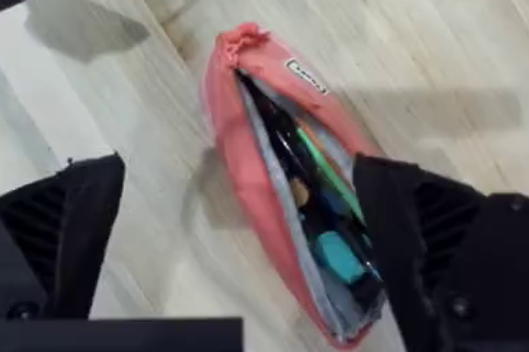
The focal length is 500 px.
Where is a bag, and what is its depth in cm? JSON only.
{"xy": [291, 140], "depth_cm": 35.2}
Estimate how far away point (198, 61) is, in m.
0.404
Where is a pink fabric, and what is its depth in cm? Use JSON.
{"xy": [249, 51], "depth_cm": 31.7}
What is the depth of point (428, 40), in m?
0.377
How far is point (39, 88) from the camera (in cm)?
42.7
